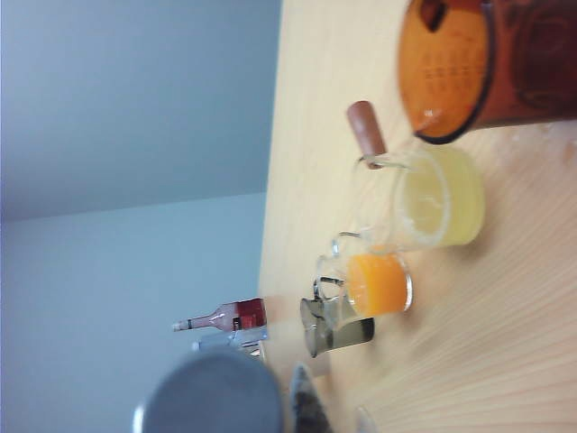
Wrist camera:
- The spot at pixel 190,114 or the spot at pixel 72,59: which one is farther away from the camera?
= spot at pixel 190,114
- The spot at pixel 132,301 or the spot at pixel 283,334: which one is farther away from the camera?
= spot at pixel 132,301
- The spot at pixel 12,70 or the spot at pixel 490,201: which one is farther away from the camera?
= spot at pixel 12,70
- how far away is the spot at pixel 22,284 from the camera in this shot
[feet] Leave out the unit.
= 7.6
